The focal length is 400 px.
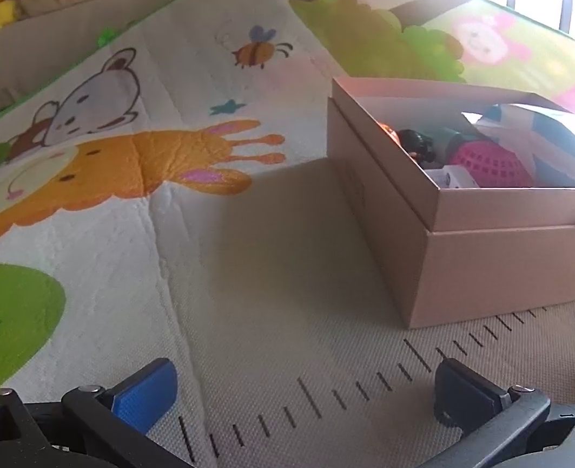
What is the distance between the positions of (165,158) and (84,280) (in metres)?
0.165

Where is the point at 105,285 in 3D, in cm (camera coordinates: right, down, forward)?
(-10.0, 2.7, 20.3)

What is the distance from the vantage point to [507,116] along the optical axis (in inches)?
9.58

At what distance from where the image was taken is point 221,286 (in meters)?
0.202

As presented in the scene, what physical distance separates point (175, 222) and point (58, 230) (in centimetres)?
8.7

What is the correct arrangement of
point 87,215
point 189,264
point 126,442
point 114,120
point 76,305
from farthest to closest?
point 114,120 > point 87,215 > point 189,264 > point 76,305 > point 126,442

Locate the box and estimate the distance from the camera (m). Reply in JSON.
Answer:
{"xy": [546, 266], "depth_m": 0.160}

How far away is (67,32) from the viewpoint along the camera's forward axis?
964 millimetres

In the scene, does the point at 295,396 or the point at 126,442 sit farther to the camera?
the point at 295,396

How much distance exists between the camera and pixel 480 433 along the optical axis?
0.228 feet

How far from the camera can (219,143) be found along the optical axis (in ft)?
1.220

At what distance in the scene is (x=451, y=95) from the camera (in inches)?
12.15

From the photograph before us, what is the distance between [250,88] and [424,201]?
410mm

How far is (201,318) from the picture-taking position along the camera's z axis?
0.602ft

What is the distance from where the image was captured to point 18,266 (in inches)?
8.56

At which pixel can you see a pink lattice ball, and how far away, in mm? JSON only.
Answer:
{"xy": [487, 163], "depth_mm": 257}

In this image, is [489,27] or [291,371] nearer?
[291,371]

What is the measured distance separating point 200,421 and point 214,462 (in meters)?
0.019

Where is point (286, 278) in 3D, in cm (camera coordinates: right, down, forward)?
(0.0, 2.2, 20.6)
